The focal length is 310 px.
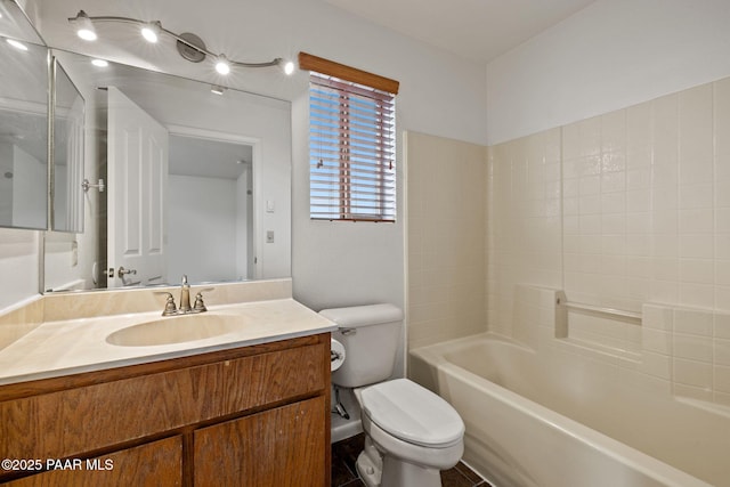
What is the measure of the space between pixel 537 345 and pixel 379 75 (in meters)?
1.96

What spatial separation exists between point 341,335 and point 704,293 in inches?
66.5

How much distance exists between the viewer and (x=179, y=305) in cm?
132

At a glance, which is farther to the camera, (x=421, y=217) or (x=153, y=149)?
(x=421, y=217)

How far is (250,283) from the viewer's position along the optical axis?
1486 mm

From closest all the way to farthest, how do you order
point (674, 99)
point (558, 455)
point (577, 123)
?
1. point (558, 455)
2. point (674, 99)
3. point (577, 123)

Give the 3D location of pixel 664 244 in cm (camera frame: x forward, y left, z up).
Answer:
(153, -148, -1)

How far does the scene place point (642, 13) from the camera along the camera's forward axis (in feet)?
5.19

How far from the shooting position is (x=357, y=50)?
5.93 ft

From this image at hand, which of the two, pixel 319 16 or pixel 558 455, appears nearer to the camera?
pixel 558 455

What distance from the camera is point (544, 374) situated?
1935mm

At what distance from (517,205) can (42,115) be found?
7.98 feet

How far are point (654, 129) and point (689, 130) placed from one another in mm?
133

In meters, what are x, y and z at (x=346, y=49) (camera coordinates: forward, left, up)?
(1.77, 0.11, 1.11)

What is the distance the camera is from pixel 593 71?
1.79 m

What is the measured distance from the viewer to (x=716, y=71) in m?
1.39

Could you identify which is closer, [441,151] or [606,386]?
[606,386]

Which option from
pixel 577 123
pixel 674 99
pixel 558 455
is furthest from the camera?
pixel 577 123

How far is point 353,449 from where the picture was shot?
1.69m

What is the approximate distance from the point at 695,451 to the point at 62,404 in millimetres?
2284

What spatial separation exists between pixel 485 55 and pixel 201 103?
6.43ft

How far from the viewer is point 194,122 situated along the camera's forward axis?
1.41m

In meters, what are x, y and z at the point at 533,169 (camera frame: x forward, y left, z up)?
(2.08, -1.13, 0.50)
